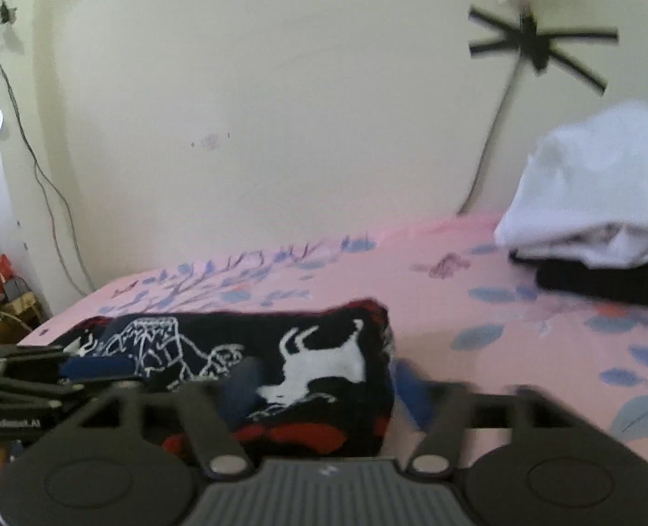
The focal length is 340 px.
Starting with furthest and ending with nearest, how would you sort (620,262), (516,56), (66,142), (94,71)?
1. (66,142)
2. (94,71)
3. (516,56)
4. (620,262)

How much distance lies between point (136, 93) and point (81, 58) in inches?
10.22

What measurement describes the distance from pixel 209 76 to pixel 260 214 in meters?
0.247

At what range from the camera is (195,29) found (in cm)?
43.9

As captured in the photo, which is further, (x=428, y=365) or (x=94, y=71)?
(x=94, y=71)

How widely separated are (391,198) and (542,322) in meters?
0.278

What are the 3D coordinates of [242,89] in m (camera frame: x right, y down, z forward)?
(-0.122, -0.263, 0.459)

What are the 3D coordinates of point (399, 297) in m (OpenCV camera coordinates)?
(0.081, 0.037, 0.359)

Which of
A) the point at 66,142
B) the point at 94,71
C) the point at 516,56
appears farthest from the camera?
the point at 66,142

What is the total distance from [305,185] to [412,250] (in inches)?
7.19

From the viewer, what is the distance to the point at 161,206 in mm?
603

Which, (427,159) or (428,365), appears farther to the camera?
(427,159)

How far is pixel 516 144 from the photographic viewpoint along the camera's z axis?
0.378 metres

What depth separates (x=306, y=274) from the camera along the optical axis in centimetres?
48.4

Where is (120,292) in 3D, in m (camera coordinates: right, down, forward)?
(-0.450, 0.058, 0.660)

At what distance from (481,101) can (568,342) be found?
31.3 centimetres

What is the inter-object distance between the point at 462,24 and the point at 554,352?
1.288 feet

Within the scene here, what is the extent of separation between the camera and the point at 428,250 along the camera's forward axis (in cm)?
44.9

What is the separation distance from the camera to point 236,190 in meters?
0.535

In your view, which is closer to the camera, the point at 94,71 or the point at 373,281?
the point at 373,281

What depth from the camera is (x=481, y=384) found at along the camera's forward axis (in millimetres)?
209

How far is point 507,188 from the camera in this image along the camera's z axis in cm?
40.6

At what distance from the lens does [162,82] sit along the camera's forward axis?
0.498 metres
